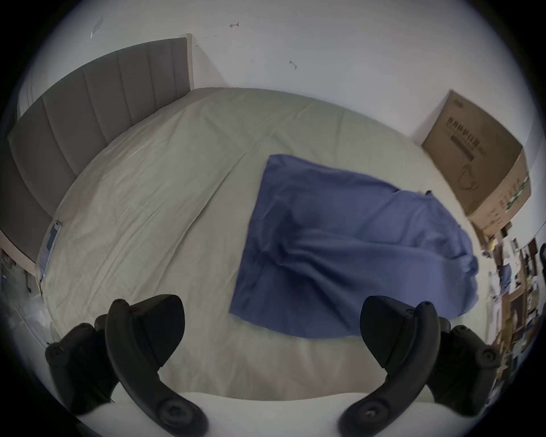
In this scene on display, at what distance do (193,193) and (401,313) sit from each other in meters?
0.32

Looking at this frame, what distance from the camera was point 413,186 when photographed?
1.269 feet

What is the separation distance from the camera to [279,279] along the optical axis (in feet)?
0.70

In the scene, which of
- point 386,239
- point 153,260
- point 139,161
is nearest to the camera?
point 153,260

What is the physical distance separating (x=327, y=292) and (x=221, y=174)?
28.3cm

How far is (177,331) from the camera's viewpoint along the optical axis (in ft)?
0.20

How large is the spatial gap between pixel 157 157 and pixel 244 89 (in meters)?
0.66

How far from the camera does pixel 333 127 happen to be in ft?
1.61

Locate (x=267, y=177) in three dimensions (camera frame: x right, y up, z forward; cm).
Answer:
(-1.2, 8.3, 31.1)

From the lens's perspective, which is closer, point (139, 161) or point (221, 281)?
point (221, 281)

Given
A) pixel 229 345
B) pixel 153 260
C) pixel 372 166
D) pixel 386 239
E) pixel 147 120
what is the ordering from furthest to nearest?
1. pixel 147 120
2. pixel 372 166
3. pixel 386 239
4. pixel 153 260
5. pixel 229 345

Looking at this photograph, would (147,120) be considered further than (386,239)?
Yes

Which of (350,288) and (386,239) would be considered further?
(386,239)

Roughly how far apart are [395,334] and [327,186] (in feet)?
1.00

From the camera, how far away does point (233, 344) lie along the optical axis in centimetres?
16.1

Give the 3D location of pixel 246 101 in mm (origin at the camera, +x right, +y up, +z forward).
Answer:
(-110, 495, 556)

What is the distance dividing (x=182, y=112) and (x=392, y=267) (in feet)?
2.60

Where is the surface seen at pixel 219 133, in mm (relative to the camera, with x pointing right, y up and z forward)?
(-148, 238, 391)

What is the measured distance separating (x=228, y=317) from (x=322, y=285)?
0.14 m

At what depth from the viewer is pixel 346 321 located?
186 mm

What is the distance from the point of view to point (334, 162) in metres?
0.37

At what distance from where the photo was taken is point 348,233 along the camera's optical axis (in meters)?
0.26

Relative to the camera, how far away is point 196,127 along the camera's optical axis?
0.41m
